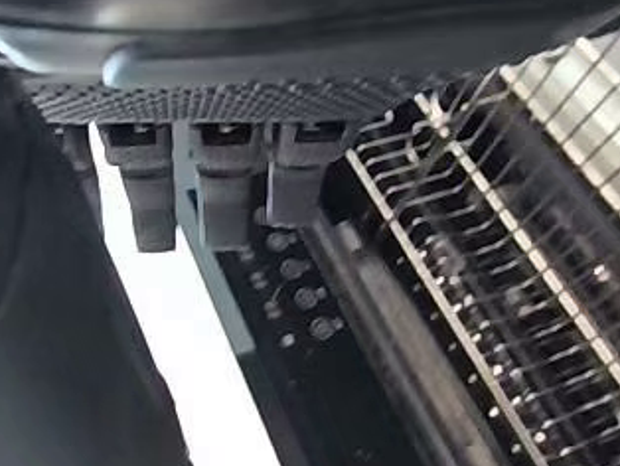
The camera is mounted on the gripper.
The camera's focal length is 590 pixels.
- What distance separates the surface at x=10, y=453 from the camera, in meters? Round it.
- 0.05 m.
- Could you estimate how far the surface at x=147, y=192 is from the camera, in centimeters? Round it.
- 16 cm.
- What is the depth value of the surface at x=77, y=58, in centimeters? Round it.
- 5 cm.
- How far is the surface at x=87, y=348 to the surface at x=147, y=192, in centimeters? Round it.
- 10 cm.
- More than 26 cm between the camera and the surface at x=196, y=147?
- No.
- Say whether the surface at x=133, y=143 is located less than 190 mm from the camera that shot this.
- Yes.
